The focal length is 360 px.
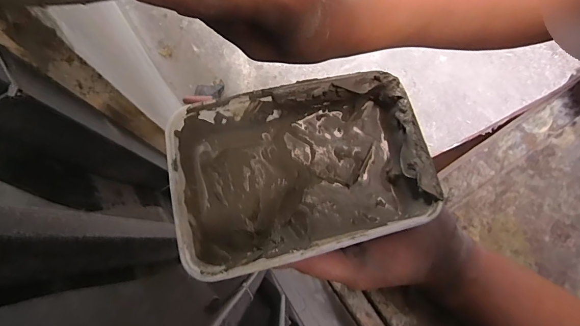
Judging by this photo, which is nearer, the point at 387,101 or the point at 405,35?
the point at 387,101

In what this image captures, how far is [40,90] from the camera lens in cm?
23.0

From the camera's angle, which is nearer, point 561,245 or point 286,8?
point 286,8

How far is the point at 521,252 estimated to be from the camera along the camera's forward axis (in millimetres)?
327

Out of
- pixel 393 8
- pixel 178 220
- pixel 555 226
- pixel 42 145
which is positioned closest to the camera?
pixel 178 220

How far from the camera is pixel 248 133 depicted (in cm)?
27.7

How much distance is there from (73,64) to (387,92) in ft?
0.76

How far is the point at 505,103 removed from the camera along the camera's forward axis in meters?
1.23

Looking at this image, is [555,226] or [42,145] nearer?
[42,145]

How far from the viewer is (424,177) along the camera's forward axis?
241 mm

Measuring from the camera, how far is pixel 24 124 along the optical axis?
0.748ft

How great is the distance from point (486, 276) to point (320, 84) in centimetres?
19.0

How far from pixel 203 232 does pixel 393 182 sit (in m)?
0.14

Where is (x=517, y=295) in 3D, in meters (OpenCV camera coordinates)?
(0.169, 0.099, 0.271)

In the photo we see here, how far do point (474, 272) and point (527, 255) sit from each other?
3.65 inches

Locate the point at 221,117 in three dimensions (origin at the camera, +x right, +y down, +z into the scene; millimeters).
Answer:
(-49, -32, 262)

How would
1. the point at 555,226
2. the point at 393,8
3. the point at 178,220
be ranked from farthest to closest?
the point at 555,226
the point at 393,8
the point at 178,220

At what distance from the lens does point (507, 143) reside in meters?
0.36

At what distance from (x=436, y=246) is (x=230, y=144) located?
0.17 meters

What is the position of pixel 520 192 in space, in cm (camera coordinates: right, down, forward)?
(21.4, 2.7, 33.7)

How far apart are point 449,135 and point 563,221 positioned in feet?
2.89

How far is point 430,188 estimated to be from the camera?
9.30 inches

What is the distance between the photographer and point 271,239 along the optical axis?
10.20 inches
